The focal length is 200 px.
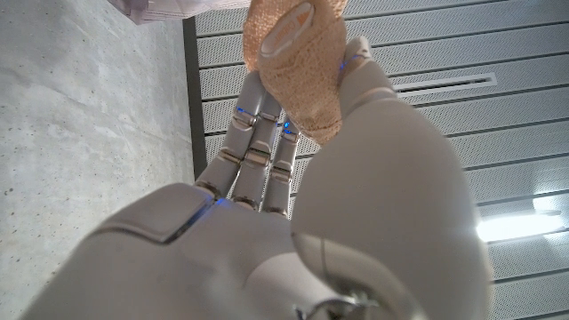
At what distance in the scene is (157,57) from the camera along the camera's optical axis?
92.5 cm

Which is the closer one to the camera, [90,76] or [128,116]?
[90,76]

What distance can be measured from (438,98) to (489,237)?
81.0cm

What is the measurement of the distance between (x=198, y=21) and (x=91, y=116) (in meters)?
1.012

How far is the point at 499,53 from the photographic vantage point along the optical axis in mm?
1260

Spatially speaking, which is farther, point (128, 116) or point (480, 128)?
point (480, 128)

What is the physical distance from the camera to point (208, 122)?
119.0 cm

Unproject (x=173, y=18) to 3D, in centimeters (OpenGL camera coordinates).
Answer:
(-30.8, 36.9, -53.0)

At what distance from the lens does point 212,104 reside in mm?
1202

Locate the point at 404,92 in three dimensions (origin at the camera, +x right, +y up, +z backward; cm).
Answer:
(71.4, 42.5, -122.4)

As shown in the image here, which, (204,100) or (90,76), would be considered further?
(204,100)

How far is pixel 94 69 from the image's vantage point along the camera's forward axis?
1.922 feet

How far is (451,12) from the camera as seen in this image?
1271 millimetres

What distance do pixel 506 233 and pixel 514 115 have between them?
67.7cm

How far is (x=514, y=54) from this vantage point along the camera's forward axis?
1.263 metres

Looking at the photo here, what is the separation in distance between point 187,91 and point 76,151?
2.606 feet

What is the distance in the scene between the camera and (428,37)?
1257 mm

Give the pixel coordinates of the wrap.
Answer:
(297,61)
